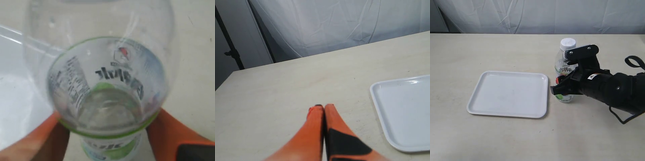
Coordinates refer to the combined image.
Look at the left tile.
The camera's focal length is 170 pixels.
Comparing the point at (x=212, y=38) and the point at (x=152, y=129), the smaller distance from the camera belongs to the point at (x=152, y=129).
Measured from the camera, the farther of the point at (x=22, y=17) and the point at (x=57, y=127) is the point at (x=22, y=17).
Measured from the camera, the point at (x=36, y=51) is 11.5 inches away.
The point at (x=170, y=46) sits 12.1 inches from the camera.
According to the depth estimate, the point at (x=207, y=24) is 13.4 inches from the camera.
